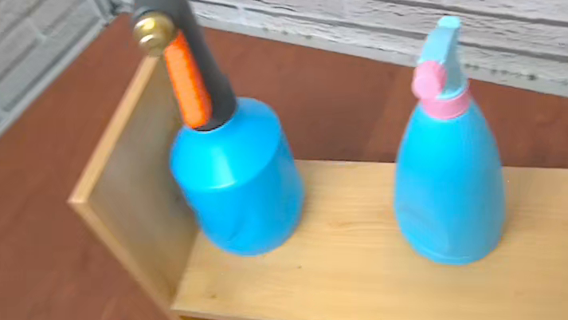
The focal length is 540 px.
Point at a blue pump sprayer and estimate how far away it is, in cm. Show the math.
Position in the image: (452, 203)
Opposite edges: (440, 19), (452, 263)
Apparent size = sqrt((452 - 440)^2 + (263 - 19)^2) = 244 px
True size: about 18.3 cm
Distance from the camera = focal length * true size / apparent size = 540 * 18.3 / 244 = 40.5 cm
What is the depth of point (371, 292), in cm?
42.6
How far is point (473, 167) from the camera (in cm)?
37.1
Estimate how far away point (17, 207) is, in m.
0.688
